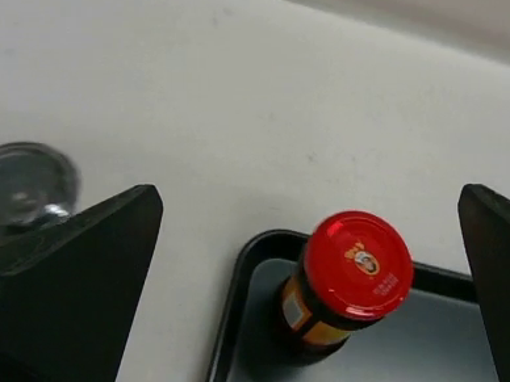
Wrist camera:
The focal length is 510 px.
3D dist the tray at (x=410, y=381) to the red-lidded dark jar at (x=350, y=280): 168 mm.
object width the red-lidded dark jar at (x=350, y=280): 60 mm.
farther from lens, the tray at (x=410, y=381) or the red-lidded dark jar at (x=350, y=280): The tray.
